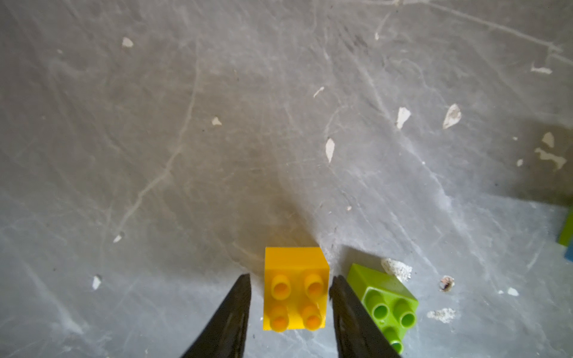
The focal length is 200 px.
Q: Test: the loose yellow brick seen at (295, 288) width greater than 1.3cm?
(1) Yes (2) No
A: (1)
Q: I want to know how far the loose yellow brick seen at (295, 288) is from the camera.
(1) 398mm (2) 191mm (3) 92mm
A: (3)
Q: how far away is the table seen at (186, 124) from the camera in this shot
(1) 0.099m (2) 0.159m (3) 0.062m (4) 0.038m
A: (1)
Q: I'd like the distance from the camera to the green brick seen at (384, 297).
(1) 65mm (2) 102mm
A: (2)
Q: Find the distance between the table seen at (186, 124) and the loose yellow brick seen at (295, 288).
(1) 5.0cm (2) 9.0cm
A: (2)
